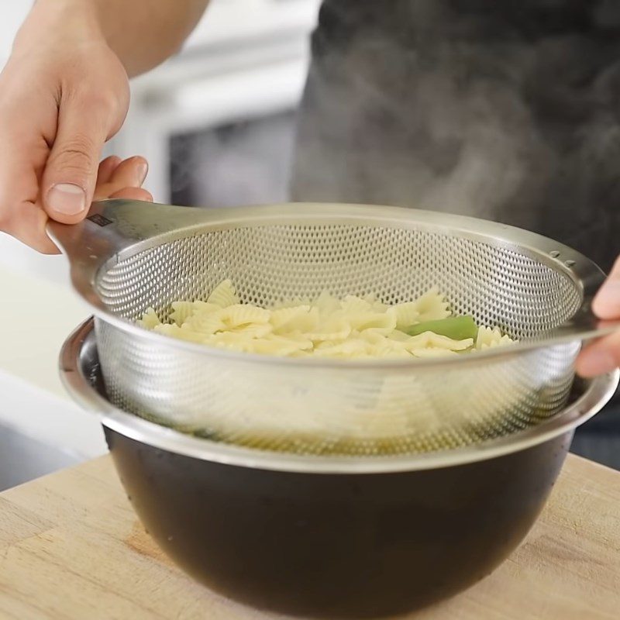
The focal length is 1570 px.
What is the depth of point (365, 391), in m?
0.569
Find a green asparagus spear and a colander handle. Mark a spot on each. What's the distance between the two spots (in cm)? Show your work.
Green asparagus spear: at (447, 328), depth ≈ 68.9 cm
Colander handle: at (120, 235), depth ≈ 68.5 cm
Gap in the image plane ≈ 14.9 cm
Depth gap = 68.9 − 68.5 = 0.4 cm
Straight-line distance = √(gap in the image plane² + depth gap²) = √(14.9² + 0.4²) = 14.9 cm
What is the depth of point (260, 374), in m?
0.569
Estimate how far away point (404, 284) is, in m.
0.760
